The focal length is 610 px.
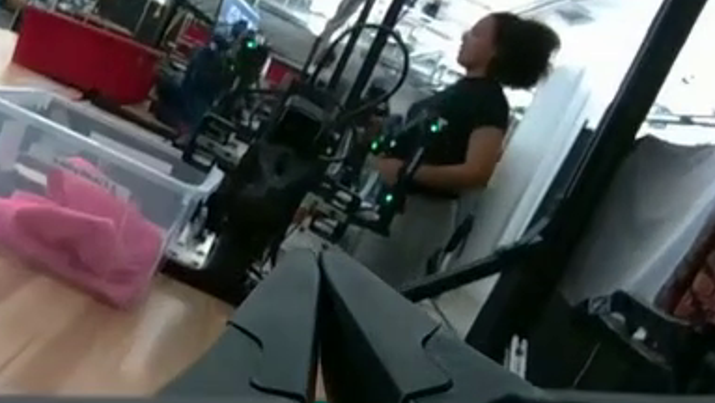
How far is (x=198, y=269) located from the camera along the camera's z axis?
0.758 metres

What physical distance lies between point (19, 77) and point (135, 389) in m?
1.575

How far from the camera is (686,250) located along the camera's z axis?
9.492 feet

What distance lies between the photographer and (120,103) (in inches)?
78.60

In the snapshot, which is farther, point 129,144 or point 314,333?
point 129,144

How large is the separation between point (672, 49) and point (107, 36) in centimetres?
176.3

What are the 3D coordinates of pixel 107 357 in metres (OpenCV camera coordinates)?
(-0.218, 0.137, 0.508)

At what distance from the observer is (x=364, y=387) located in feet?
0.249

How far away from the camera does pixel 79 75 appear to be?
1959 mm

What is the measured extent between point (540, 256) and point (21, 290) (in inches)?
23.74

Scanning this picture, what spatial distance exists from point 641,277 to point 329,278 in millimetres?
3345

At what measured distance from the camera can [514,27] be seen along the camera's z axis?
2157mm

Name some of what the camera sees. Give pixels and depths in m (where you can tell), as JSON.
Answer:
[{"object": "person", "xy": [469, 114]}, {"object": "pink towels", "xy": [66, 222], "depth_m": 0.577}]

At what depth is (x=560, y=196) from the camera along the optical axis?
80.9 centimetres

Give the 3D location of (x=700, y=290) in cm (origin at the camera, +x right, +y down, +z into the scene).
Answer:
(142.3, 36.8, 278.0)

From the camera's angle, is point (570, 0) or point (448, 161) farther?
point (570, 0)

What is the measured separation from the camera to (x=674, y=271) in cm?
287.8

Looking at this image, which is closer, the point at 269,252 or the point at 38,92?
the point at 38,92
